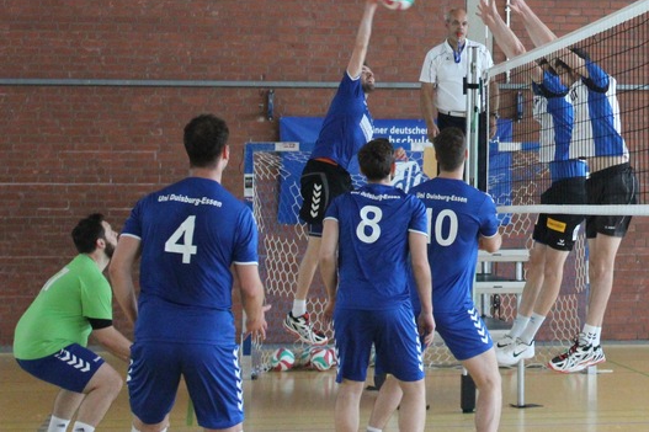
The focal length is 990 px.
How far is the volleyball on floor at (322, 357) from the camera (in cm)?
1070.3
